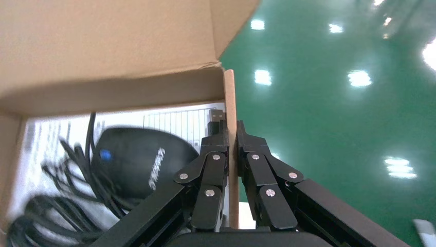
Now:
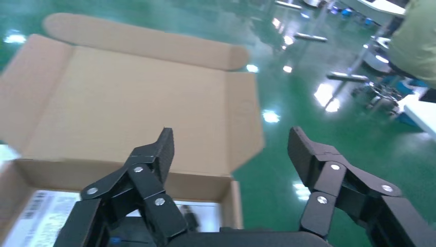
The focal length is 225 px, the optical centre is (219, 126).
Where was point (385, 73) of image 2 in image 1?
out of view
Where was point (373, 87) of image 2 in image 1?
out of view
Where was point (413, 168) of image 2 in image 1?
out of view
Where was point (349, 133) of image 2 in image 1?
out of view
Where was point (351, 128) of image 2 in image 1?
out of view
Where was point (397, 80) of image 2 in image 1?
out of view
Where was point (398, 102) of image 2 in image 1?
out of view
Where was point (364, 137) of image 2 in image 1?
out of view
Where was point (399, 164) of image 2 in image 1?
out of view
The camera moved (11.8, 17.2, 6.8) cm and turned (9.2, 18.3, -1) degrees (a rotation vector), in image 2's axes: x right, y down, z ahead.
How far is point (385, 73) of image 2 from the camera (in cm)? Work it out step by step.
In image 1: out of view, so can't triangulate
Estimated depth: about 205.7 cm
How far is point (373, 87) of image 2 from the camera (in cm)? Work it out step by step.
In image 1: out of view, so can't triangulate
Estimated depth: about 187.0 cm
